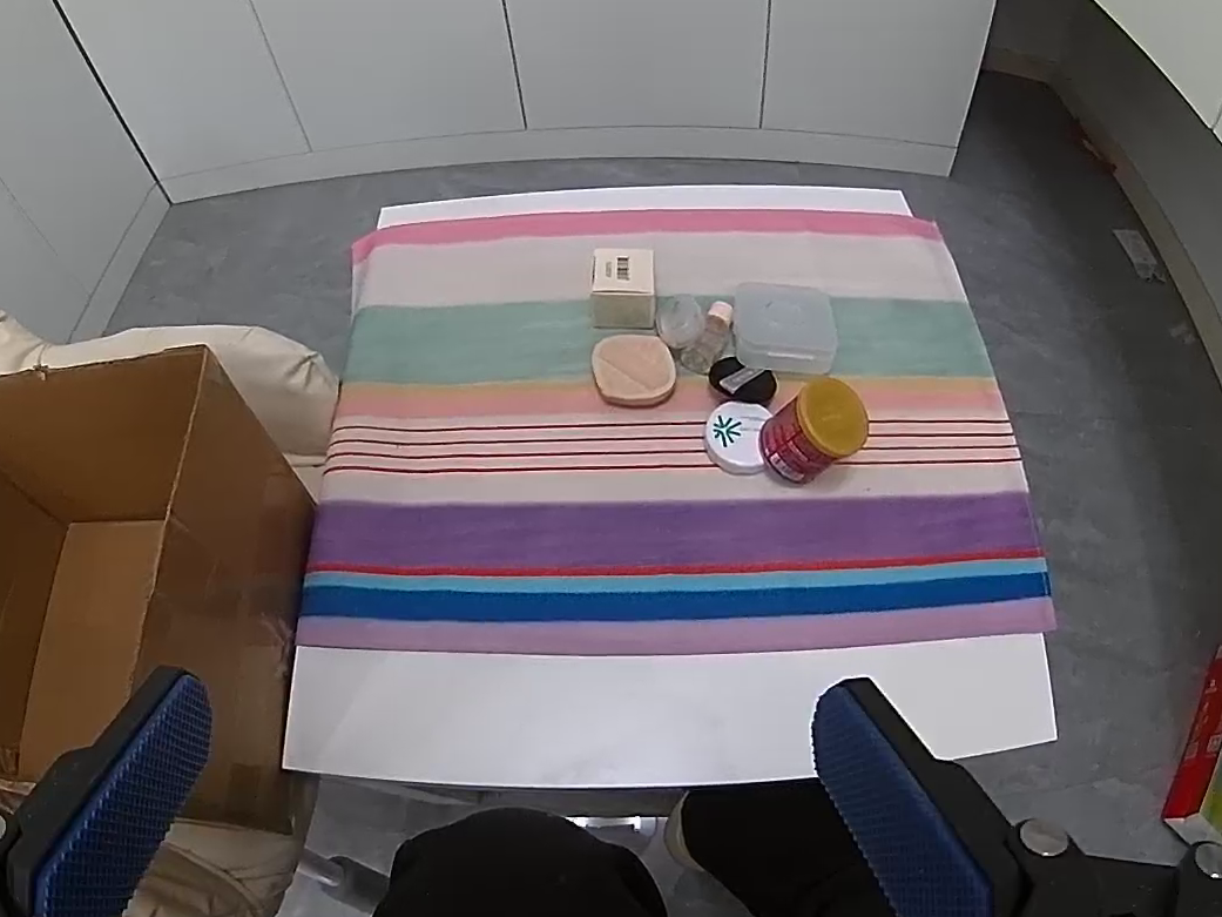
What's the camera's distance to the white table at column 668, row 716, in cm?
It's roughly 44.1 centimeters from the lens.
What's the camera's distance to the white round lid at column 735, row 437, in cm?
It's roughly 51.2 centimeters from the lens.
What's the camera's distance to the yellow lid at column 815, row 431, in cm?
It's roughly 44.4 centimeters from the lens.
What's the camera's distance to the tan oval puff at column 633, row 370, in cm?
It's roughly 55.3 centimeters from the lens.
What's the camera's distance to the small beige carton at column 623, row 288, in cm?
It's roughly 55.7 centimeters from the lens.
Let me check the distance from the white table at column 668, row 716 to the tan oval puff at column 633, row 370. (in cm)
Roughly 26.2 centimeters.
